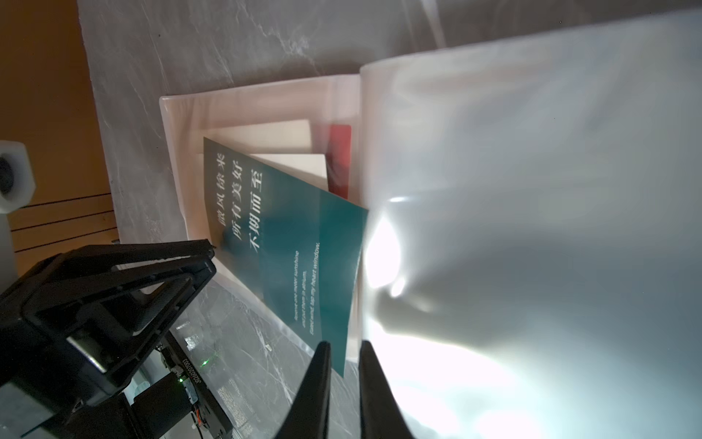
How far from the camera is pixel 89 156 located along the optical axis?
396 mm

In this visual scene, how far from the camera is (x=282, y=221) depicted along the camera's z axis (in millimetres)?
130

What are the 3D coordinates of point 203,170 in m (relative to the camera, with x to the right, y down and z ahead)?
(-0.104, -0.030, 0.183)

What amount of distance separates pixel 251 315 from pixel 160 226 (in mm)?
182

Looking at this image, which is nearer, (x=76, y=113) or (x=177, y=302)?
(x=177, y=302)

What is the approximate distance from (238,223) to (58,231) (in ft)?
1.622

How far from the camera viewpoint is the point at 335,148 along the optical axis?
0.113 m

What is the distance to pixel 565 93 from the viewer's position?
62 millimetres

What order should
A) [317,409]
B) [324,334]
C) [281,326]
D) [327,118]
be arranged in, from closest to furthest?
[317,409]
[327,118]
[324,334]
[281,326]

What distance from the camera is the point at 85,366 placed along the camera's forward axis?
0.130m

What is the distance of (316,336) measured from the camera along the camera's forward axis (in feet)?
0.458

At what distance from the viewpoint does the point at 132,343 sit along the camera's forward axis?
0.146 metres

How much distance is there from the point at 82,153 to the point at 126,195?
11.3 centimetres

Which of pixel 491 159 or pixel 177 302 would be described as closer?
pixel 491 159

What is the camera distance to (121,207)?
0.396m

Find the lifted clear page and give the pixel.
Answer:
(532, 190)

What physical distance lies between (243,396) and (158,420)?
16.4 cm

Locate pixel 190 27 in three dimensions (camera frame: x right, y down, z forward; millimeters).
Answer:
(-110, -125, 176)
